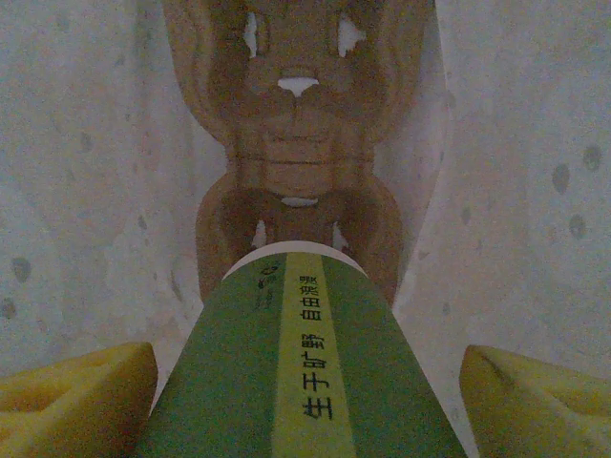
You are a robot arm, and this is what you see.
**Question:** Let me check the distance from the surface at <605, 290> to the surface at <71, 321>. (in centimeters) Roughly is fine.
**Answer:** 38 centimetres

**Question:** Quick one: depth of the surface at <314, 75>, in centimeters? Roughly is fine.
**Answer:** 20 centimetres

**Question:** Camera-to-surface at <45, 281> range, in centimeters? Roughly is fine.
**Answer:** 25 centimetres

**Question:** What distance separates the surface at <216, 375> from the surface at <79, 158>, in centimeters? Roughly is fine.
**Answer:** 20 centimetres

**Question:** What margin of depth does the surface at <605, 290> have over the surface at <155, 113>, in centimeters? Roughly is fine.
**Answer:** 5 centimetres

